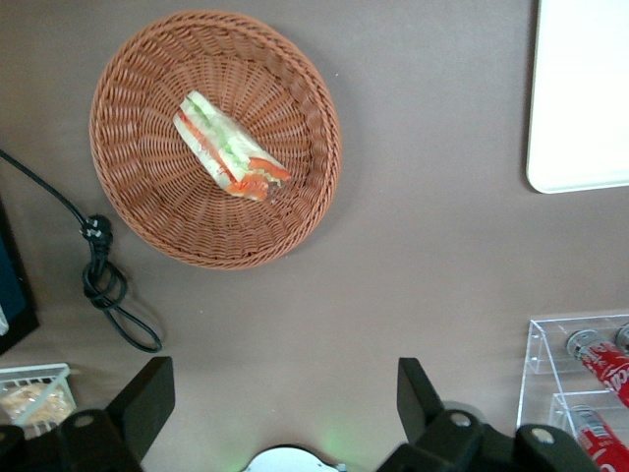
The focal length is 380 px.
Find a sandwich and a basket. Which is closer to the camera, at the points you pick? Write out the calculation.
Sandwich: pixel (231, 147), depth: about 39.1 cm
Basket: pixel (221, 241), depth: about 51.3 cm
Depths: 39.1 < 51.3
Closer to the camera: sandwich
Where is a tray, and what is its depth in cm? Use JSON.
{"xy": [580, 98], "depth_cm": 46.7}
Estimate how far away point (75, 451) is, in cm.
9.0
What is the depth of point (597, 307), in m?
0.569
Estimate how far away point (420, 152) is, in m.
0.494
